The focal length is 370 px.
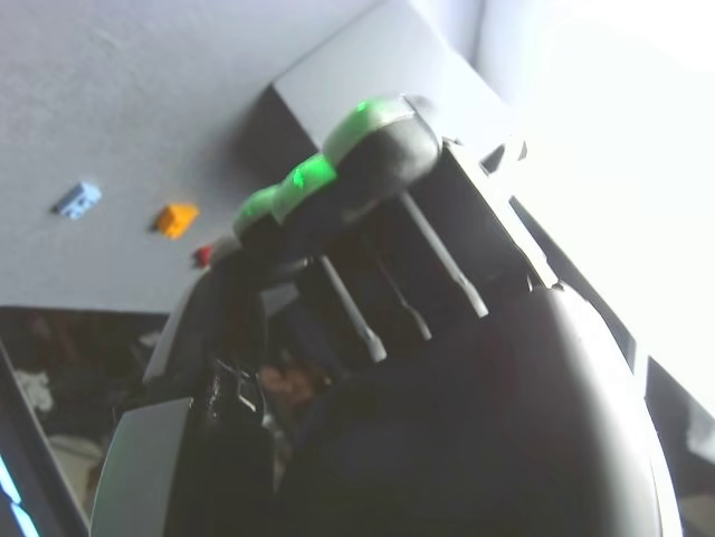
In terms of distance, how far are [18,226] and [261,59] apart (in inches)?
9.62

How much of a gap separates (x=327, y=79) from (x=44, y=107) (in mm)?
205

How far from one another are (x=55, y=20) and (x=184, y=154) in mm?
145

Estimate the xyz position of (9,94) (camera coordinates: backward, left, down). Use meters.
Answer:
(-0.216, 0.228, -0.117)

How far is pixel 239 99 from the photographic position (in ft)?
1.07

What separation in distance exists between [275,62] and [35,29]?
0.536ft

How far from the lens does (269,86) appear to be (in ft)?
1.09

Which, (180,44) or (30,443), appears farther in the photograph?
(30,443)

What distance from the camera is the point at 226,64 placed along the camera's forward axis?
0.29 meters

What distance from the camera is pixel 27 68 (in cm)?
21.0

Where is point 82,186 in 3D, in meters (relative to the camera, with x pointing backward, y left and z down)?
(-0.300, 0.248, -0.082)

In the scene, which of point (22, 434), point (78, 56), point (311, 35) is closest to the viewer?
point (78, 56)

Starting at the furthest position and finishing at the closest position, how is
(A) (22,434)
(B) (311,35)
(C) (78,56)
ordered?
(A) (22,434) > (B) (311,35) > (C) (78,56)

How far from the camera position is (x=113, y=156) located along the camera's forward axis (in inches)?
11.72

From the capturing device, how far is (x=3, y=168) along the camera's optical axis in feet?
0.82

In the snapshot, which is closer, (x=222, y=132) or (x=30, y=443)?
(x=222, y=132)

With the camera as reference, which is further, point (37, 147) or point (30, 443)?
point (30, 443)

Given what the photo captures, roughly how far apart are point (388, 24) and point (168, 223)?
29.3 cm

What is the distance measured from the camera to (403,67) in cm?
31.3

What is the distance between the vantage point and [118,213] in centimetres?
35.4

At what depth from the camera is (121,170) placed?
0.32 metres

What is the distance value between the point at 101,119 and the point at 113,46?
5.9cm

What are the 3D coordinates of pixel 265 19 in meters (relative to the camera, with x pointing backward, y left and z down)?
(-0.276, 0.089, -0.201)
